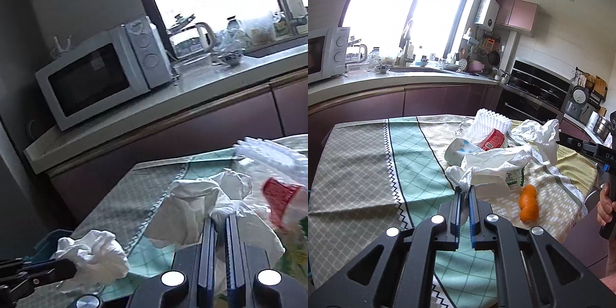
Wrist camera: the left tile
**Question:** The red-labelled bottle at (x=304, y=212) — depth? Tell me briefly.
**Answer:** Roughly 205 mm.

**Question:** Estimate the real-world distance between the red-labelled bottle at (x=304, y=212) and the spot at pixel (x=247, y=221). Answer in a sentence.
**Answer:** I get 112 mm.

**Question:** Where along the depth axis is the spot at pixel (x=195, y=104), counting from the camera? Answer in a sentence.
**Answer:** Its depth is about 718 mm.

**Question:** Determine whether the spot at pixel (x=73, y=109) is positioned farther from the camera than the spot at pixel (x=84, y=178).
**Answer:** Yes

